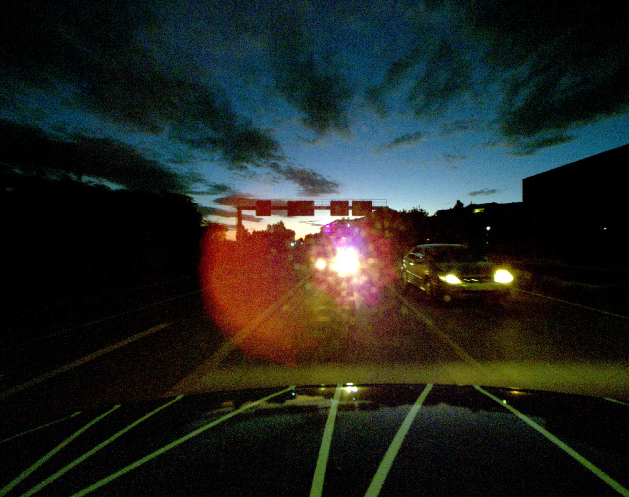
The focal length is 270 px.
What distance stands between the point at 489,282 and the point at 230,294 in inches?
329

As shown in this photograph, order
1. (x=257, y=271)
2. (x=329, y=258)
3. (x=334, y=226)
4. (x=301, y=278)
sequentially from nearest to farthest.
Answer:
(x=329, y=258), (x=301, y=278), (x=257, y=271), (x=334, y=226)

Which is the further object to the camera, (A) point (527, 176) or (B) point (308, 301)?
(A) point (527, 176)

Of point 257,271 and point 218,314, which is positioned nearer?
point 218,314

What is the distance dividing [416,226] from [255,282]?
2417 inches

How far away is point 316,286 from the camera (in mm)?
11147

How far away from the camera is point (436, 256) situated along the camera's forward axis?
897 centimetres

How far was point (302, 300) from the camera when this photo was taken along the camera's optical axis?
8287 mm

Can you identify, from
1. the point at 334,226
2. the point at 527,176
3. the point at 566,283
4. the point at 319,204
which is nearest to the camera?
the point at 566,283

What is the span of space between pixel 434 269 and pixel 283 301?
4520 millimetres

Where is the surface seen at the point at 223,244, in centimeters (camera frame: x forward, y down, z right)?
(3892, -50, -1262)

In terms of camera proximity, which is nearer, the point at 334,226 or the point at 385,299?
the point at 385,299

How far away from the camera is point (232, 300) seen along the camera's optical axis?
886 centimetres

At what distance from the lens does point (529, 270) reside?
8737 mm

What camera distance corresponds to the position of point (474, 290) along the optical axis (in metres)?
5.60

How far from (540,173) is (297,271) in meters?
61.7

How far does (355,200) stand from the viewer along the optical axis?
128 feet

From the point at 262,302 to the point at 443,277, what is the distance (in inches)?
205

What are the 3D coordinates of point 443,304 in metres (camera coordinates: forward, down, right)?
(6.77, 1.49, 3.44)

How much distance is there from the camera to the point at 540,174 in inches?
2037

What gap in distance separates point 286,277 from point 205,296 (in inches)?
199

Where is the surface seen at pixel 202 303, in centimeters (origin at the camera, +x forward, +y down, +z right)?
(872, 172, -349)

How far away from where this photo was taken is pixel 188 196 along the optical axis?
1190 inches
